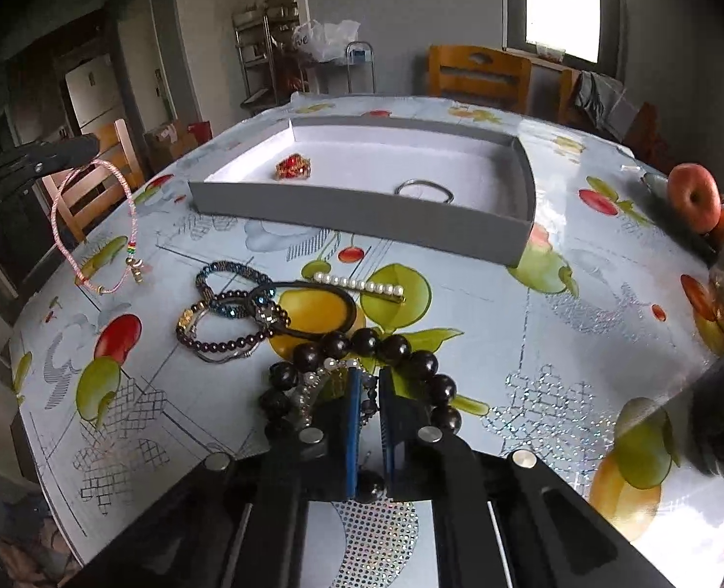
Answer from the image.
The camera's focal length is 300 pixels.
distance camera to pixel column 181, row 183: 0.350 meters
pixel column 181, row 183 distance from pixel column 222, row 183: 0.196 meters
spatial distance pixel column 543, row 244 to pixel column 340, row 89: 1.475 meters
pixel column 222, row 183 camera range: 0.225 meters
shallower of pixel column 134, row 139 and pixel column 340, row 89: Pixel column 340, row 89
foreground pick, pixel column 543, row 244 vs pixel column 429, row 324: Pixel column 429, row 324
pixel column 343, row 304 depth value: 0.175 meters
